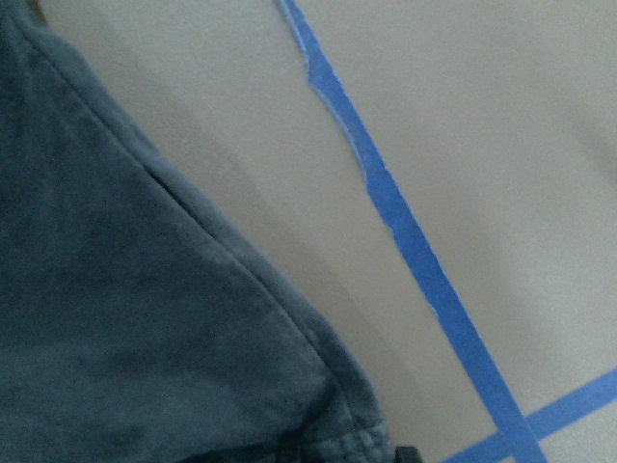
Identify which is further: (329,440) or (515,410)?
(515,410)

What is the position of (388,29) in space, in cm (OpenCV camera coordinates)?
(2.7, -6.8, 15.0)

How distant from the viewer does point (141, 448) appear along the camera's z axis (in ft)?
0.45

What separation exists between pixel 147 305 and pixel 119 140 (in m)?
0.05

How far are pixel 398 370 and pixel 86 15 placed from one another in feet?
0.53

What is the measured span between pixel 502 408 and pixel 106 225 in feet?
0.48

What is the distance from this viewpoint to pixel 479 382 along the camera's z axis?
15.5 centimetres

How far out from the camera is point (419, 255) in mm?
153

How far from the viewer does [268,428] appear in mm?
137

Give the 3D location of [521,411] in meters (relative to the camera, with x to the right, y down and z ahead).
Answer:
(0.074, 0.063, 0.156)

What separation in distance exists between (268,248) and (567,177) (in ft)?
0.34

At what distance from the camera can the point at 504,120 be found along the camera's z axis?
5.96 inches

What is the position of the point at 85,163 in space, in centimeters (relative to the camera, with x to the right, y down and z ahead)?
(-7.2, -2.1, 14.2)

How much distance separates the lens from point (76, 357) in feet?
0.47

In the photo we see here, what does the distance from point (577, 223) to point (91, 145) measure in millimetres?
164

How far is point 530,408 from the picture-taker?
15.6cm

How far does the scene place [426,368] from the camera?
15.5cm

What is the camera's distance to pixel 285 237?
0.15 metres

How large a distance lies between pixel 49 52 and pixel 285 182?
8.6 cm
